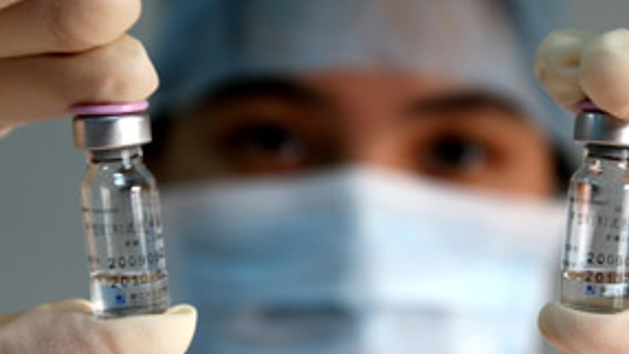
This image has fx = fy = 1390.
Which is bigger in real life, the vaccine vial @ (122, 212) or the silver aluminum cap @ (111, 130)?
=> the vaccine vial
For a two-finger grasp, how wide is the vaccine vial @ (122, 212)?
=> 1.3 cm
